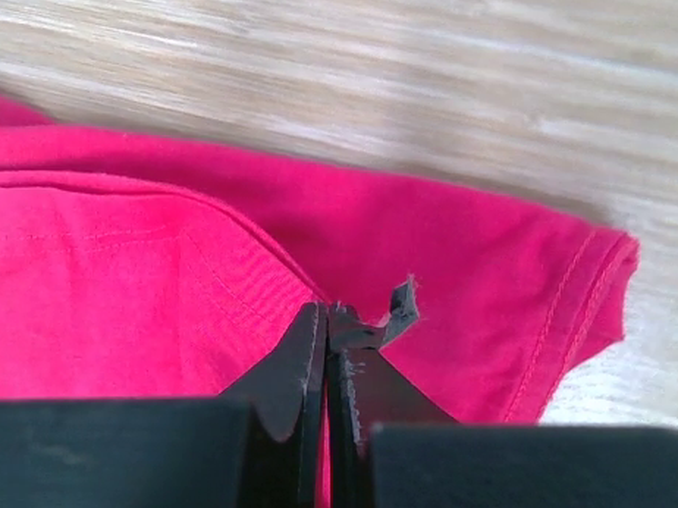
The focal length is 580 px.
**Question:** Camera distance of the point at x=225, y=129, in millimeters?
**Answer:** Estimated at 188 millimeters.

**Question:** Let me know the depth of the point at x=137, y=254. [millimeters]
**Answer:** I'd estimate 187 millimeters.

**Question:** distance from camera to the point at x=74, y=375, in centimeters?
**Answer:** Approximately 19.8 centimeters.

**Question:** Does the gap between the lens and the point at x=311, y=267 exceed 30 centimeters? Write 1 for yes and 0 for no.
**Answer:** 0

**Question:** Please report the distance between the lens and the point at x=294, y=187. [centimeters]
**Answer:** Roughly 17.9 centimeters from the viewpoint.

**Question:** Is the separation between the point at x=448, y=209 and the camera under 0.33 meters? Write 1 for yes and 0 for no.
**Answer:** 1

